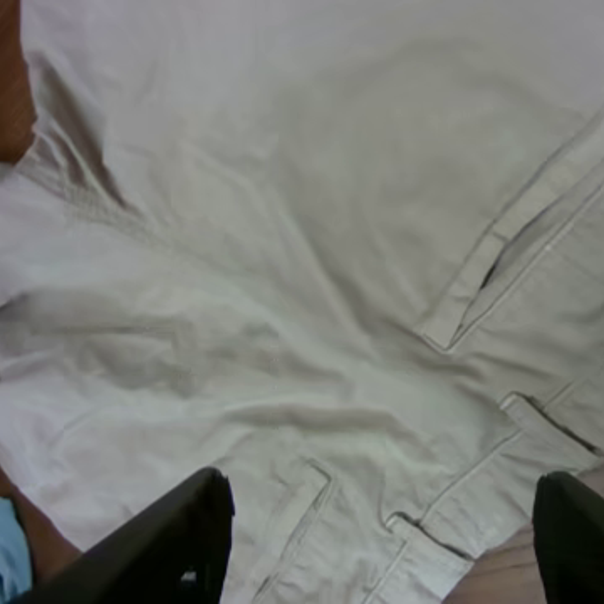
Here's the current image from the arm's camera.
Are the parallel jaws to the left of the welt pocket at (581,168)?
Yep
Would the beige twill-cloth trousers at (383,237) be close enough for the gripper if its fingertips can move just 460 millimetres?
Yep
Would the fingertips stop short of the welt pocket at (581,168) with the gripper advancing 300 millimetres?
Nope
